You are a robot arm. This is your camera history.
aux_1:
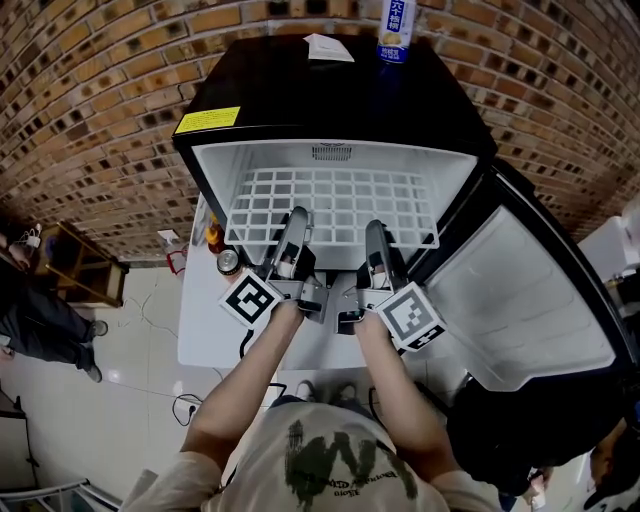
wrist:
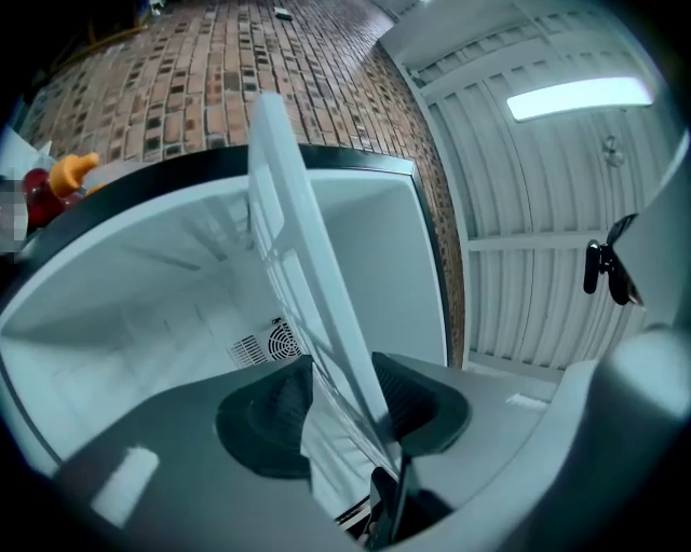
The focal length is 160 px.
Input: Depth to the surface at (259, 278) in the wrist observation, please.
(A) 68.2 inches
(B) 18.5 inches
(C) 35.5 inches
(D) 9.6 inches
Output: D
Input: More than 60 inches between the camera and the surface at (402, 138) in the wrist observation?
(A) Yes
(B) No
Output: B
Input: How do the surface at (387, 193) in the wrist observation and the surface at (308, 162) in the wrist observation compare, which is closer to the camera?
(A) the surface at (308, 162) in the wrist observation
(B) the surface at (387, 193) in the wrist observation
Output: A
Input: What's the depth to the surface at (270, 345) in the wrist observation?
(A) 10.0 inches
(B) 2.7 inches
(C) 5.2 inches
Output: A
